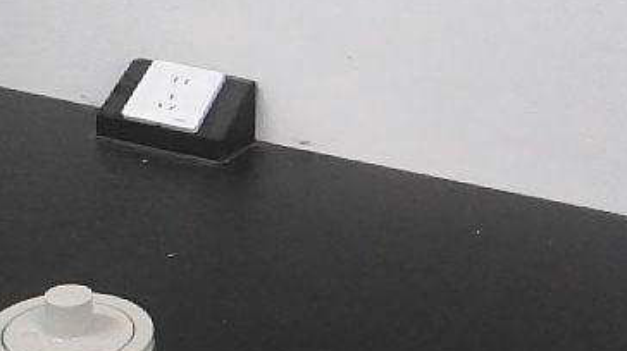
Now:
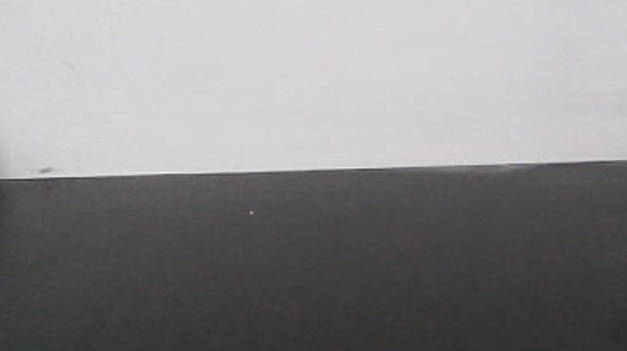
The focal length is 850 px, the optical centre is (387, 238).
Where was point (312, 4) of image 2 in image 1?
[586, 43]
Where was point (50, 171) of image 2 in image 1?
[308, 144]
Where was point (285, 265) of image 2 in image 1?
[502, 297]
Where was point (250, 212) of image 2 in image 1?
[478, 231]
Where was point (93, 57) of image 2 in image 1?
[371, 52]
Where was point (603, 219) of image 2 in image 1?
out of view
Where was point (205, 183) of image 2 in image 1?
[441, 189]
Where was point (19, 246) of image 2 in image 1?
[274, 215]
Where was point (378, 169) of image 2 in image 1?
[607, 213]
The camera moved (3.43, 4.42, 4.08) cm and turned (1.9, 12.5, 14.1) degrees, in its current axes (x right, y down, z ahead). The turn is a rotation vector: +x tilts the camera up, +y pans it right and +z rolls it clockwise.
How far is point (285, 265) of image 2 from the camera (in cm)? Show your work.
Same point in image 1: (502, 297)
Lens distortion: small
Corrected for the turn = (502, 297) rotated by (-1.9, -12.5, -14.1) degrees = (332, 318)
Disparity in y = 318 − 265 = 53 px
Pixels from centre = 318 − 238 = 80 px
Depth = (focal length × move down − pixels from centre × move ahead) ÷ disparity = (850 × 4.42 − 80 × 4.08) ÷ 53 = (3757 − 326.4) ÷ 53 = 3430.6 ÷ 53 = 64.7 cm
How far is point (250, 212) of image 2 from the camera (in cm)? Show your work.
Same point in image 1: (478, 231)
Lens distortion: small
Corrected for the turn = (478, 231) rotated by (-1.9, -12.5, -14.1) degrees = (293, 260)
Disparity in y = 260 − 212 = 48 px
Pixels from centre = 260 − 238 = 22 px
Depth = (focal length × move down − pixels from centre × move ahead) ÷ disparity = (850 × 4.42 − 22 × 4.08) ÷ 48 = (3757 − 89.76) ÷ 48 = 3667.24 ÷ 48 = 76.4 cm
